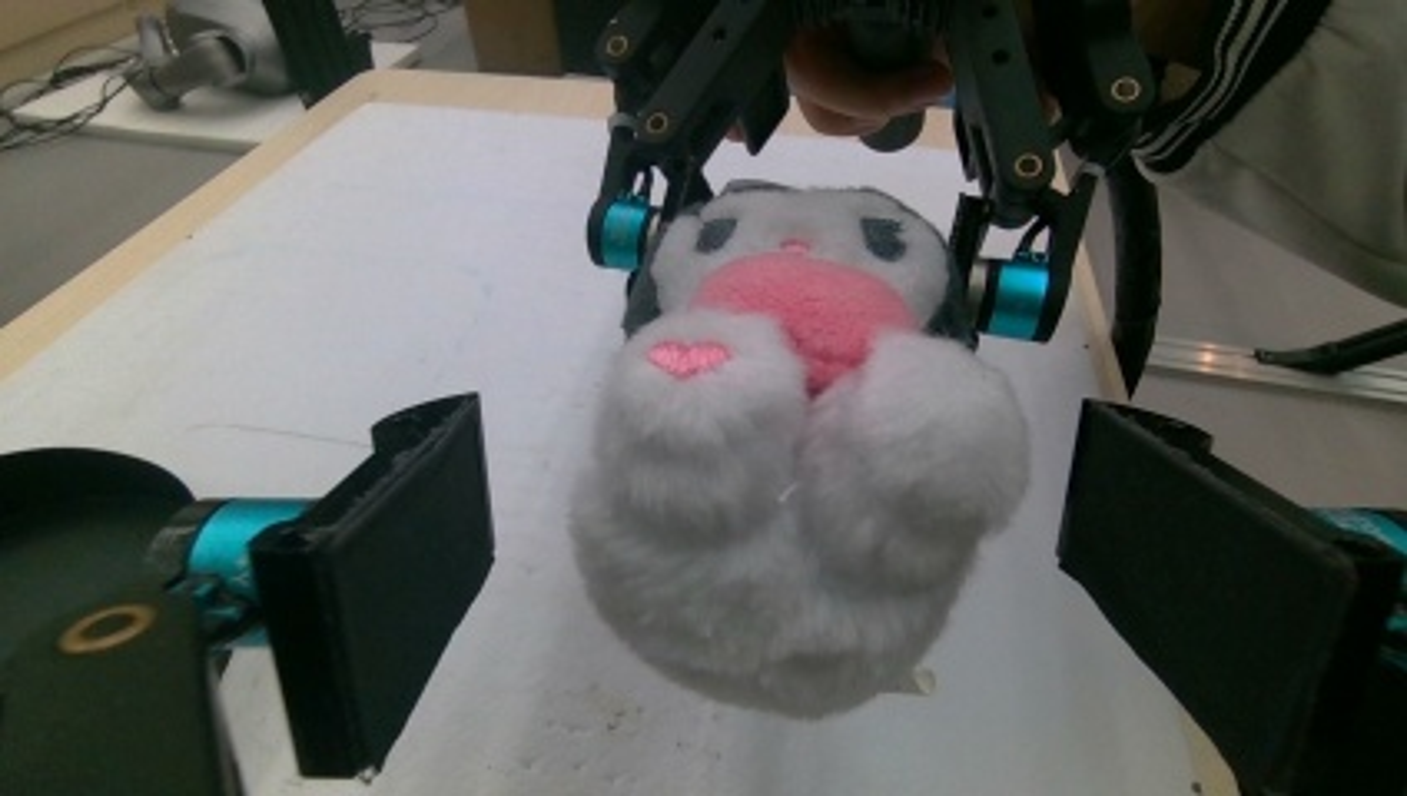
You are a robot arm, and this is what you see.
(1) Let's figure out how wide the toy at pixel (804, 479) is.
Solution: About 4.3 centimetres across.
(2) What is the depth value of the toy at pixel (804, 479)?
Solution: 7.5 centimetres from the camera.
